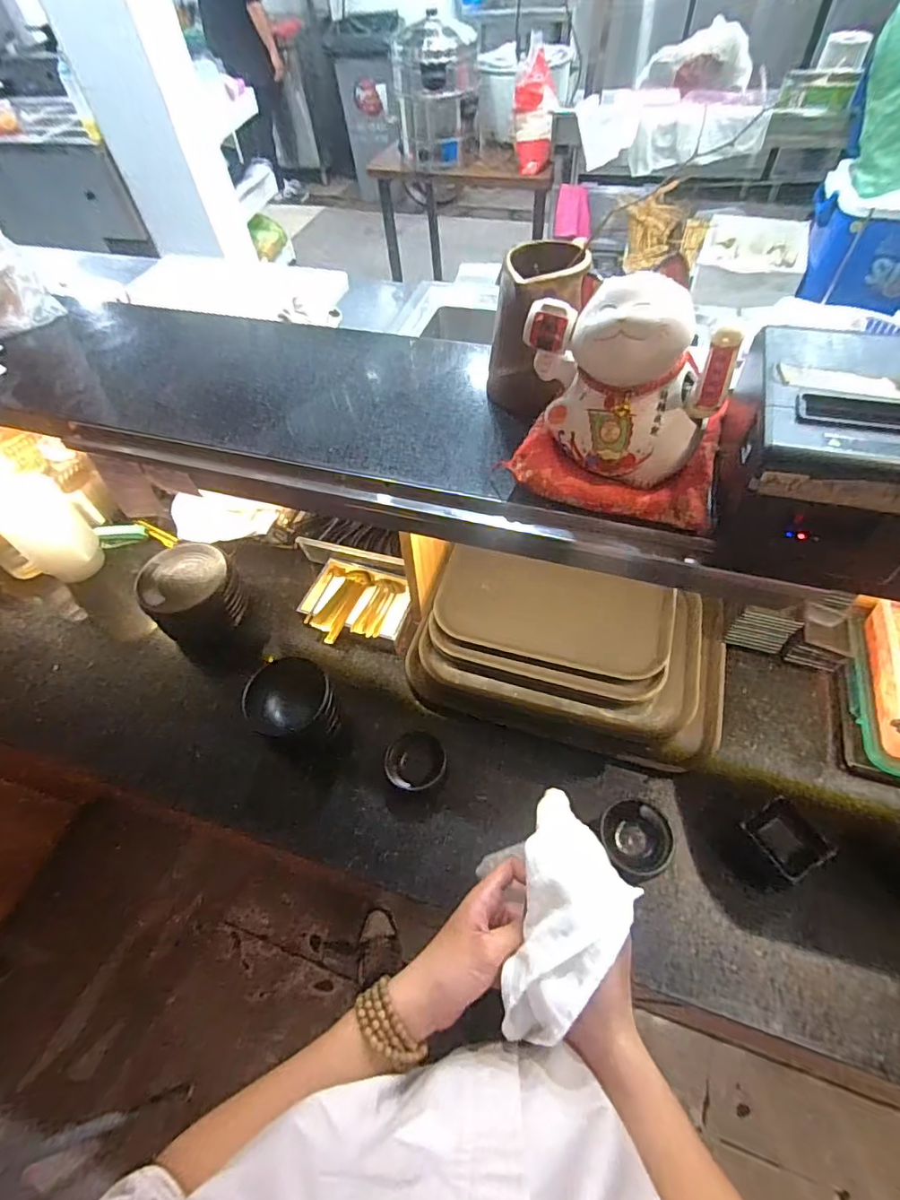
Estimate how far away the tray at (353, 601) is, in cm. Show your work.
Edges: (299, 604), (410, 604)
Actual span ≈ 18.3 cm
Span in the image = 410 − 299 = 111 px
Focal length ≈ 520 px
Distance = focal length × actual span ÷ span in the image = 520 × 18.3 ÷ 111 = 85.7 cm
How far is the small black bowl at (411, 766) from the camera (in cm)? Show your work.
Edges: (383, 762), (447, 762)
Actual span ≈ 8.7 cm
Span in the image = 447 − 383 = 64 px
Distance = focal length × actual span ÷ span in the image = 520 × 8.7 ÷ 64 = 70.7 cm
